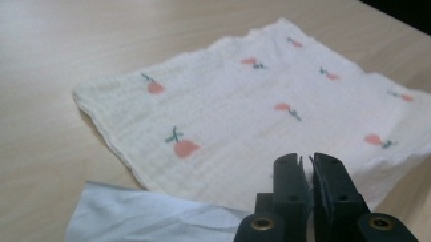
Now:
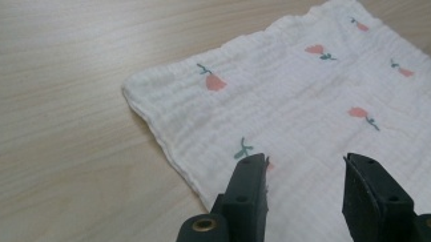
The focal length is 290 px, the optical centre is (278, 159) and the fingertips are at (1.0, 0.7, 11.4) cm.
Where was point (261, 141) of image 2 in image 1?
[191, 129]
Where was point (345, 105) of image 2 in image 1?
[271, 102]
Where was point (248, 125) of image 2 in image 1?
[181, 118]
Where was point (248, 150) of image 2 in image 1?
[178, 136]
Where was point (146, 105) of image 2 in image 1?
[92, 104]
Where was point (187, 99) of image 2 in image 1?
[129, 100]
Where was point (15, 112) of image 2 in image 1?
out of view
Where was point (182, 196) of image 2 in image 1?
[117, 170]
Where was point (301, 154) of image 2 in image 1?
[226, 139]
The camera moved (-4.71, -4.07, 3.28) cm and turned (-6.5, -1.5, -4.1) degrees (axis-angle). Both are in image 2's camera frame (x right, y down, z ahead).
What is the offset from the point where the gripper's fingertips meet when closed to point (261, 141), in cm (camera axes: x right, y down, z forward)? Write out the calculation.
In image 1: (191, 129)
Lens distortion: small
Corrected for the turn = (191, 129) rotated by (6.5, 1.5, 4.1) degrees = (201, 90)
Parallax in x = 201 - 261 = -60 px
Pixels from centre = 201 - 278 = -77 px
Depth = (focal length * move right - pixels from centre * move ahead) / parallax = (290 * (-4.71) - (-77) * 3.28) / (-60) = (-1365.9 - (-252.56)) / (-60) = -1113.34 / (-60) = 18.6 cm
Right of the camera = (x - centre x) * depth / focal length = (261 - 278) * 18.6 / 290 = -1.1 cm
Down from the camera = (y - centre y) * depth / focal length = (141 - 159) * 18.6 / 290 = -1.2 cm
From the fingertips = (right, down, depth) - fingertips = (-1.1, -1.2, 18.6) - (1.0, 0.7, 11.4) = (-2.1, -1.9, 7.2) cm
Between the fingers? no
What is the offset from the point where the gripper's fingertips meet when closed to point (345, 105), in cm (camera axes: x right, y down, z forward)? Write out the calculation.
In image 1: (271, 102)
Lens distortion: small
Corrected for the turn = (271, 102) rotated by (6.5, 1.5, 4.1) degrees = (284, 67)
Parallax in x = 284 - 345 = -61 px
Pixels from centre = 284 - 278 = 6 px
Depth = (focal length * move right - pixels from centre * move ahead) / parallax = (290 * (-4.71) - 6 * 3.28) / (-61) = (-1365.9 - 19.68) / (-61) = -1385.58 / (-61) = 22.7 cm
Right of the camera = (x - centre x) * depth / focal length = (345 - 278) * 22.7 / 290 = 5.2 cm
Down from the camera = (y - centre y) * depth / focal length = (105 - 159) * 22.7 / 290 = -4.2 cm
From the fingertips = (right, down, depth) - fingertips = (5.2, -4.2, 22.7) - (1.0, 0.7, 11.4) = (4.2, -4.9, 11.3) cm
Between the fingers? no
